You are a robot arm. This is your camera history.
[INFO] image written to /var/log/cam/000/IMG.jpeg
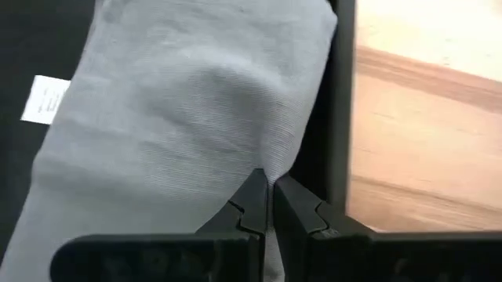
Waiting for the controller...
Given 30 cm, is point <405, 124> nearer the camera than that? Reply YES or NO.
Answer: YES.
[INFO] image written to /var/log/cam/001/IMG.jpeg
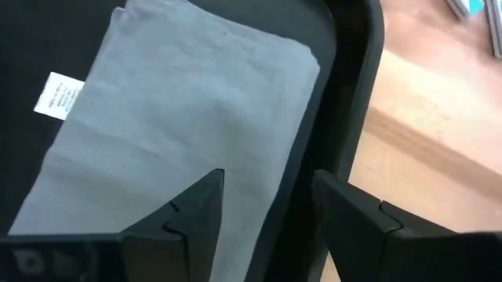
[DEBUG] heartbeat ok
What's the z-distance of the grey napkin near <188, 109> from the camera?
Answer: 14.3 cm.
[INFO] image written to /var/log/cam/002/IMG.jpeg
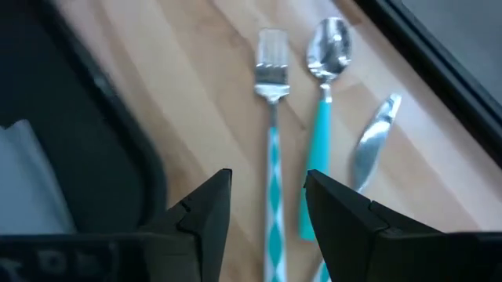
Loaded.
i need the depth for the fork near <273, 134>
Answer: 20.9 cm.
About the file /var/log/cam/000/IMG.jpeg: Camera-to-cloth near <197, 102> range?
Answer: 12.4 cm.
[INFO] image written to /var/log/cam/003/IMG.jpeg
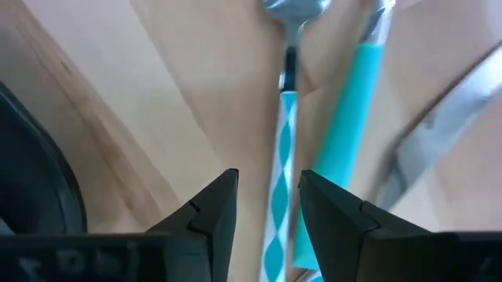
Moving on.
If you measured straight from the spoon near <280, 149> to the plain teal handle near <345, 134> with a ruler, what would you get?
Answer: 3.0 cm.
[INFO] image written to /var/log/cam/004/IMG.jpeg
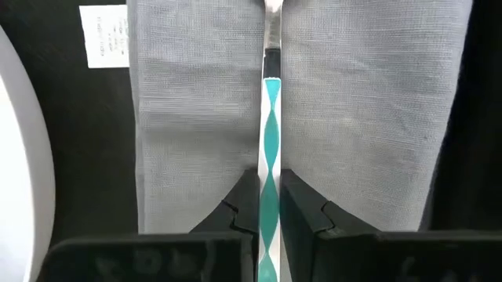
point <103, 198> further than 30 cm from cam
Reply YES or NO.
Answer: NO.
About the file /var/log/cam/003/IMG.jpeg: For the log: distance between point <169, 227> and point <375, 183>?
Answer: 11.3 cm.
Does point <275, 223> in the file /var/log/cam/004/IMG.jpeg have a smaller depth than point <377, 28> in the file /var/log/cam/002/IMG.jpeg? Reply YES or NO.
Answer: YES.
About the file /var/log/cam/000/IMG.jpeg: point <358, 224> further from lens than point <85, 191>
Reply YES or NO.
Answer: NO.
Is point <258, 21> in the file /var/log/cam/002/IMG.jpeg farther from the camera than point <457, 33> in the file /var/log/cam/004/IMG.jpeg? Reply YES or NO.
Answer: YES.
